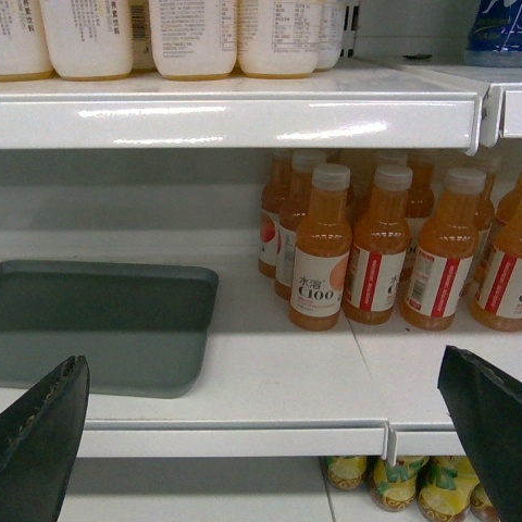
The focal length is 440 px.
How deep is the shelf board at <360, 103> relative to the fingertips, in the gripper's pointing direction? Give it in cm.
Approximately 22 cm.
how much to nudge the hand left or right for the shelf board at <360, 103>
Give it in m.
0.08 m to the right.
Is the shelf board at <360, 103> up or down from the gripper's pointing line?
Up.
